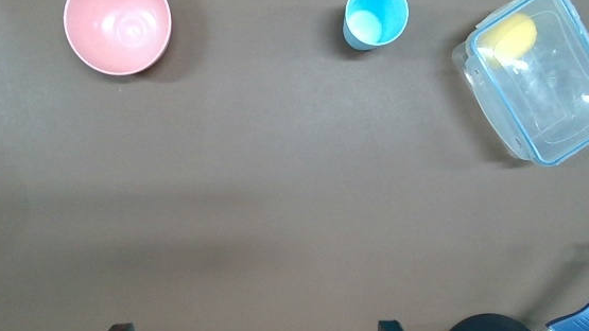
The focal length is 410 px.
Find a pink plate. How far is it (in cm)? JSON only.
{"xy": [117, 12], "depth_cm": 54.1}
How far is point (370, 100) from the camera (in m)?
0.58
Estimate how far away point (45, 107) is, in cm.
57.4
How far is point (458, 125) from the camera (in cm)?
58.2
